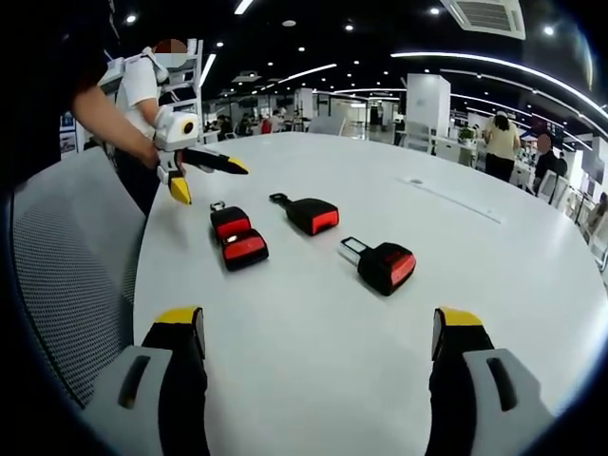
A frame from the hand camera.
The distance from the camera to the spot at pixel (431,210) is 36.3 cm.
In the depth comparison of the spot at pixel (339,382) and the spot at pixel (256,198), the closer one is the spot at pixel (339,382).
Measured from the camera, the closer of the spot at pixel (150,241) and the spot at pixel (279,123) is the spot at pixel (150,241).
